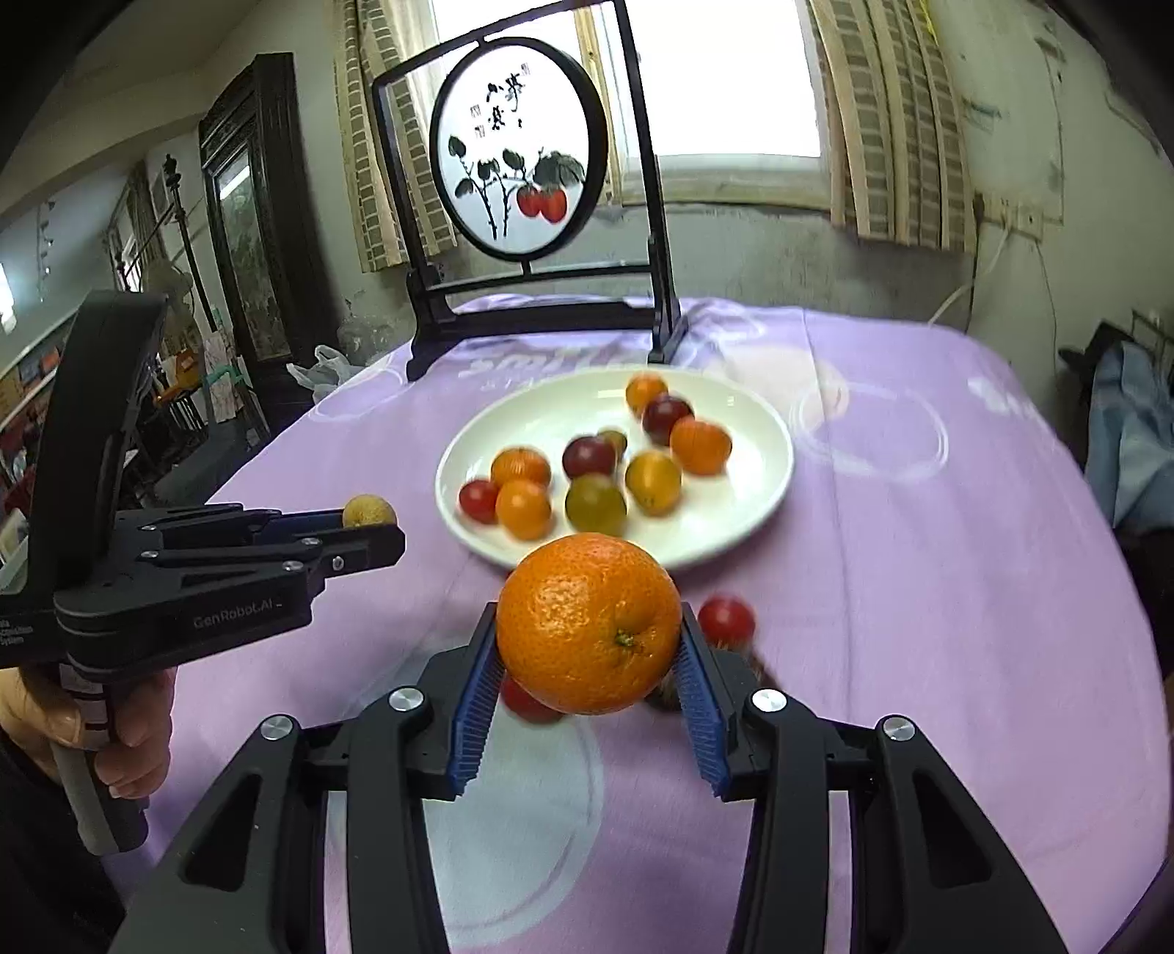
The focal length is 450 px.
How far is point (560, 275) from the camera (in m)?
0.49
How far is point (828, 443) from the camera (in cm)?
32.3
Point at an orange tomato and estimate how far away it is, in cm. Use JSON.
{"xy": [703, 445], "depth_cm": 30.2}
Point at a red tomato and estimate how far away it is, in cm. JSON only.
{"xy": [478, 494], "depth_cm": 29.4}
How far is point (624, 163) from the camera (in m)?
0.91
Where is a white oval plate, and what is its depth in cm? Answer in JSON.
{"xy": [719, 511], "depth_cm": 28.8}
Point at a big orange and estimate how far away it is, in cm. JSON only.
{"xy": [588, 614], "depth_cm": 9.5}
